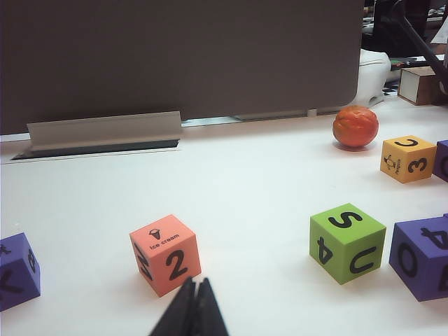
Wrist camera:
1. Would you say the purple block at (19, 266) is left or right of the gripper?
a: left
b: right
a: left
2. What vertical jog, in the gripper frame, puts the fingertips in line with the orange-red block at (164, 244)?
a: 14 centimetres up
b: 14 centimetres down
b: 14 centimetres down
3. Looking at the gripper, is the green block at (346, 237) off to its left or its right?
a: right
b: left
a: right
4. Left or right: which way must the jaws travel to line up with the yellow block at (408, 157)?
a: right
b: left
a: right
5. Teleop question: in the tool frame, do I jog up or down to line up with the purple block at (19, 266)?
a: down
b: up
a: down
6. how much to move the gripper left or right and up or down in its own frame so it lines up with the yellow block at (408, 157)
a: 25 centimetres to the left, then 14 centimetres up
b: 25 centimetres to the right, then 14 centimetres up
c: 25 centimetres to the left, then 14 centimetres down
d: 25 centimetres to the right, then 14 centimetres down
d: 25 centimetres to the right, then 14 centimetres down
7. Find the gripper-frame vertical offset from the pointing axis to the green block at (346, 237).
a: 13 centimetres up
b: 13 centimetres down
b: 13 centimetres down
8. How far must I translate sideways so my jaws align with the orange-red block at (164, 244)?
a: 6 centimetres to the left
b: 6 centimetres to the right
a: 6 centimetres to the left
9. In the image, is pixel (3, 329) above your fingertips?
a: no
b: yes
a: no
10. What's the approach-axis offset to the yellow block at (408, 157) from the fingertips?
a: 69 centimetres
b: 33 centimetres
b: 33 centimetres
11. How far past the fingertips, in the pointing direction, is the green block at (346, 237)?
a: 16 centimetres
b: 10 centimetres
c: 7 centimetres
a: 16 centimetres
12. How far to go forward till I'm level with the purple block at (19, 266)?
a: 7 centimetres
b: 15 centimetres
b: 15 centimetres
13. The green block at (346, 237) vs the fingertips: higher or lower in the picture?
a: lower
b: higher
b: higher
